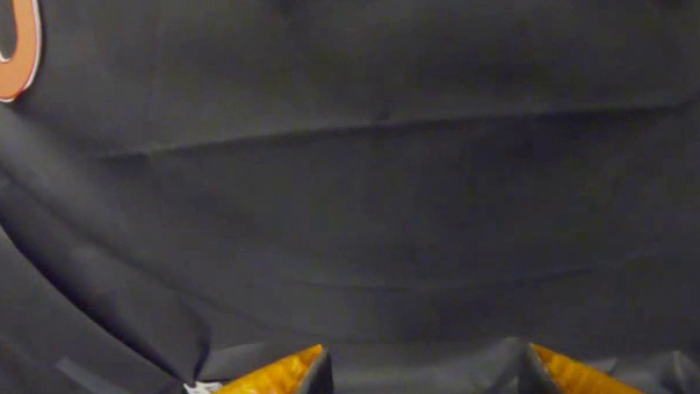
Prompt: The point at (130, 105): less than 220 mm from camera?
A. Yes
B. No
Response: B.

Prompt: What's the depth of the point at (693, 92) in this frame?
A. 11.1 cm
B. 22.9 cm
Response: B.

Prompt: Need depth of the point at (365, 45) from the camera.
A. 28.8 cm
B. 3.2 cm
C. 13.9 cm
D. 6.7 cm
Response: A.

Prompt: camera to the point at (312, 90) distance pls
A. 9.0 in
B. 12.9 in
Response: B.

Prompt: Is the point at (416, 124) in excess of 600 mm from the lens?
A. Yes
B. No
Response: B.

